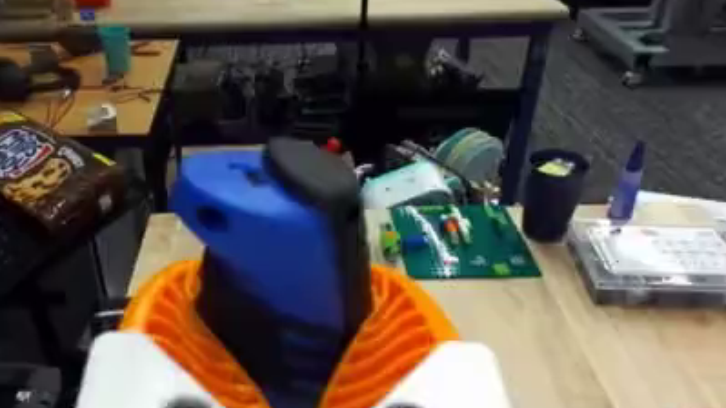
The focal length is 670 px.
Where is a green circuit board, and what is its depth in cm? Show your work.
Location: (494, 255)
Endpoints: (401, 242), (524, 242)
Span in the image = 524 − 401 = 123 px
Actual span ≈ 16.4 cm
Distance = focal length × actual span ÷ span in the image = 670 × 16.4 ÷ 123 = 89.3 cm
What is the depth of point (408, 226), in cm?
92.2
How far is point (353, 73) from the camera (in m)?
2.65
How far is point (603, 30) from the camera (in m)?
3.93
